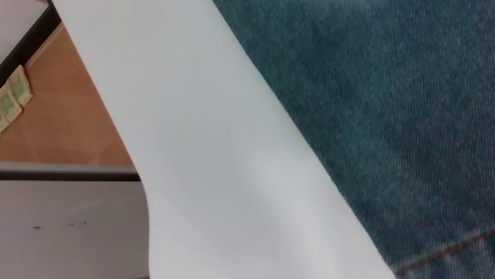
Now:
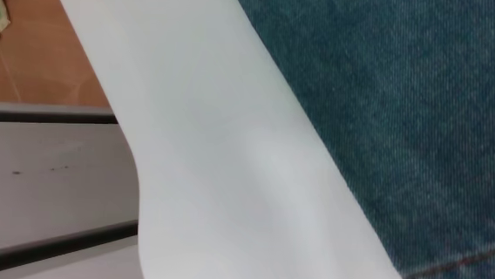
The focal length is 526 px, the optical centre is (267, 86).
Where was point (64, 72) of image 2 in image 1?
[84, 141]
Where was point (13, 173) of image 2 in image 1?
[34, 227]
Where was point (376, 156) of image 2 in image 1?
[363, 161]
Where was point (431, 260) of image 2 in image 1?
[419, 252]
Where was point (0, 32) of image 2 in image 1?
[23, 106]
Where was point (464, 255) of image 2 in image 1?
[448, 245]
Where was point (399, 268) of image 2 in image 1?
[390, 263]
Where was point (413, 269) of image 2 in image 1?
[403, 263]
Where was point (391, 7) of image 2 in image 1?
[367, 25]
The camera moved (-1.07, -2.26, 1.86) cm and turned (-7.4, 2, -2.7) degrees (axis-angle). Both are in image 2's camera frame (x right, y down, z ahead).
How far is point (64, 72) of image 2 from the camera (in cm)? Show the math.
Match in image 1: (84, 141)
Lens distortion: small
Corrected for the turn = (84, 141) rotated by (7.4, -2, 2.7) degrees = (63, 64)
Parallax in y = 64 - 72 = -8 px, too small to triangulate
Depth by eye ≈ 129.3 cm
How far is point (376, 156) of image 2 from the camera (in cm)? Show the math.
Match in image 1: (363, 161)
Lens distortion: small
Corrected for the turn = (363, 161) rotated by (7.4, -2, 2.7) degrees = (341, 96)
Parallax in y = 96 - 156 = -60 px
Pixels from centre = 96 - 86 = 10 px
Depth = (focal length × move down - pixels from centre × move ahead) / parallax = (526 × (-2.26) - 10 × 1.86) / (-60) = (-1188.76 - 18.6) / (-60) = -1207.36 / (-60) = 20.1 cm
